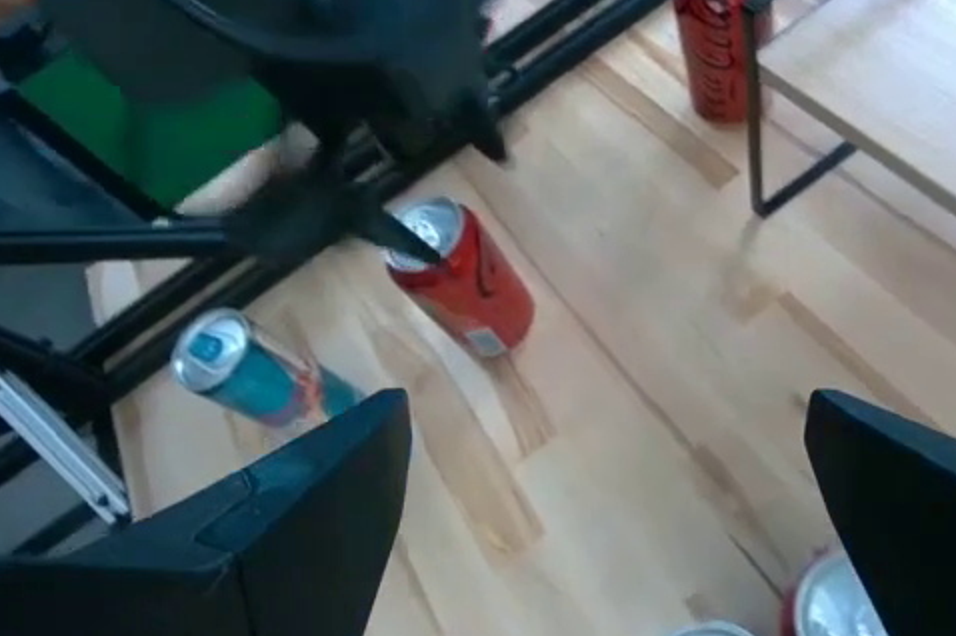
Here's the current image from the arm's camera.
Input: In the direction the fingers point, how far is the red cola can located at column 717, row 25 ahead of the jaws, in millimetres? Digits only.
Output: 375
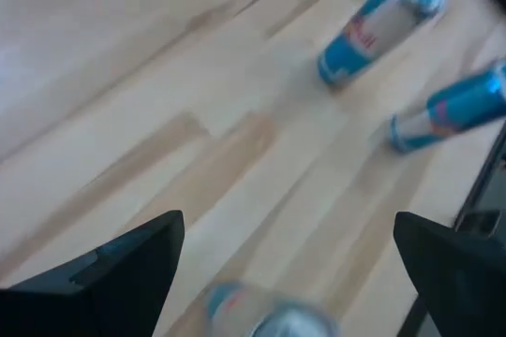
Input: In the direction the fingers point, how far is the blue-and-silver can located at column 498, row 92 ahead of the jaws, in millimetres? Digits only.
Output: 167
